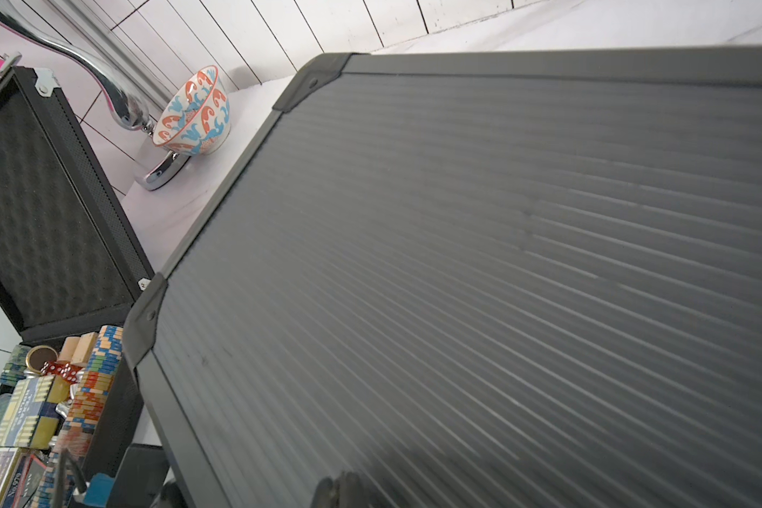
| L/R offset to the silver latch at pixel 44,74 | Left: 268 millimeters. |
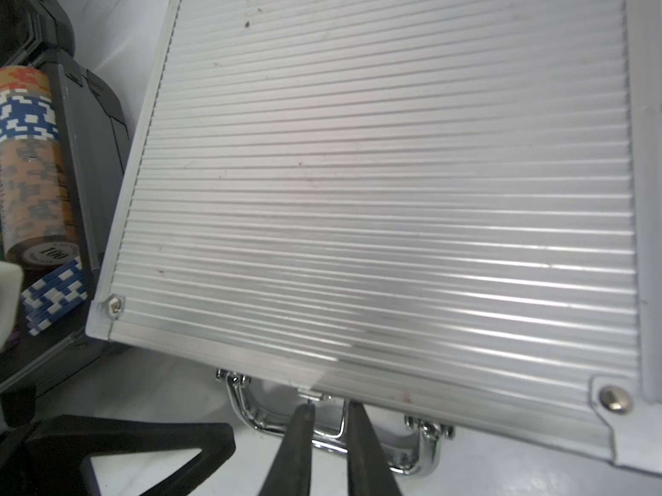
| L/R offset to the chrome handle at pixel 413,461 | Right: 38 millimeters. |
